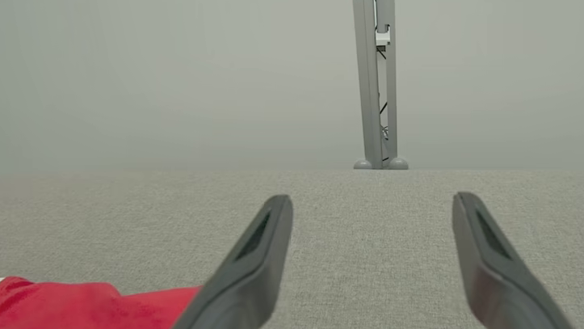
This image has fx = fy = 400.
Distance of the spot at (x=569, y=259) from the lens? Tell me briefly. 295 mm or so.
Would you say the spot at (x=573, y=18) lies more than 1000 mm from where the camera is? (Y/N) N
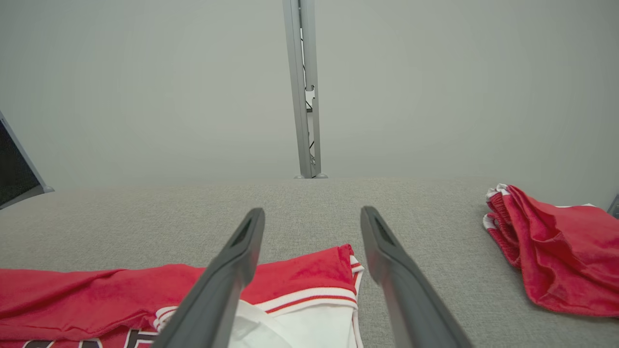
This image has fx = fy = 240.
Distance of the spot at (x=354, y=226) from the lens? Tell me briefly. 304 mm or so.
Would you say the spot at (x=337, y=209) lies more than 680 mm from where the camera is? (Y/N) N
